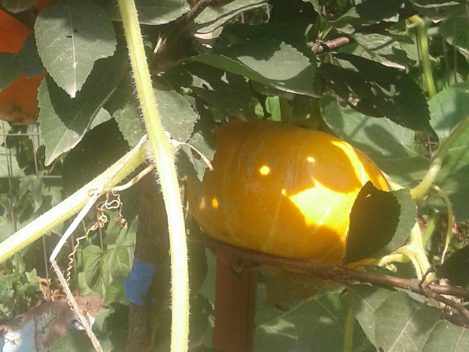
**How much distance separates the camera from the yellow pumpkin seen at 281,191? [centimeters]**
82.7

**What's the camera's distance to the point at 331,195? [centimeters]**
82.9

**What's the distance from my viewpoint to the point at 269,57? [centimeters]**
69.7

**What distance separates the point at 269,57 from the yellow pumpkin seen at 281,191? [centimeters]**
17.8

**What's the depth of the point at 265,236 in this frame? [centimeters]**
84.4

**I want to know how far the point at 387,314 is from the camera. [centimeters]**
77.7

